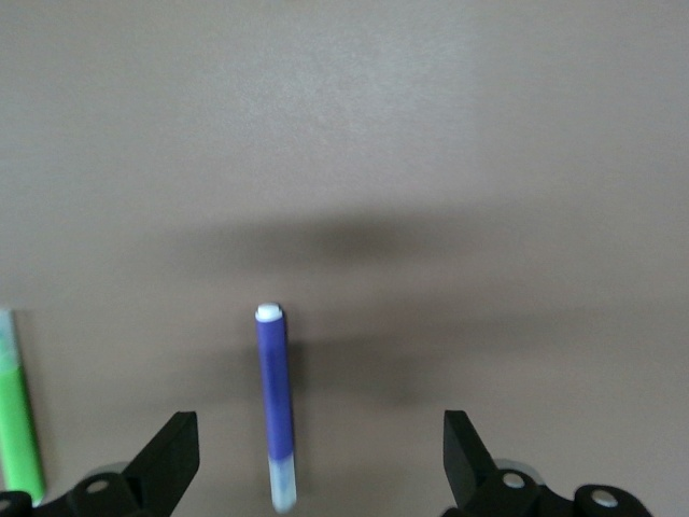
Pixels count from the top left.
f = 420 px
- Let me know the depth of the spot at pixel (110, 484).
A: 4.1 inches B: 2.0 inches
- A: 4.1 inches
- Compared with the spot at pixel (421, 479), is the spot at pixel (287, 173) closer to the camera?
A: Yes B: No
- A: Yes
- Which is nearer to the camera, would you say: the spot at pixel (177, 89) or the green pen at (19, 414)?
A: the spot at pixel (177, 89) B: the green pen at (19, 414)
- A: the spot at pixel (177, 89)
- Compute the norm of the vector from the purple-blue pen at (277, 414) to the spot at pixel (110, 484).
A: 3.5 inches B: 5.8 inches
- B: 5.8 inches
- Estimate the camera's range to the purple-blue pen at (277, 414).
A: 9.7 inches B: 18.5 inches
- A: 9.7 inches
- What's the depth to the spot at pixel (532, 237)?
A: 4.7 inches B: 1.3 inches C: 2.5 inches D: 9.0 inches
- D: 9.0 inches
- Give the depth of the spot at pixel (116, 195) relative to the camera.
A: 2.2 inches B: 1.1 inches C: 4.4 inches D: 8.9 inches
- D: 8.9 inches
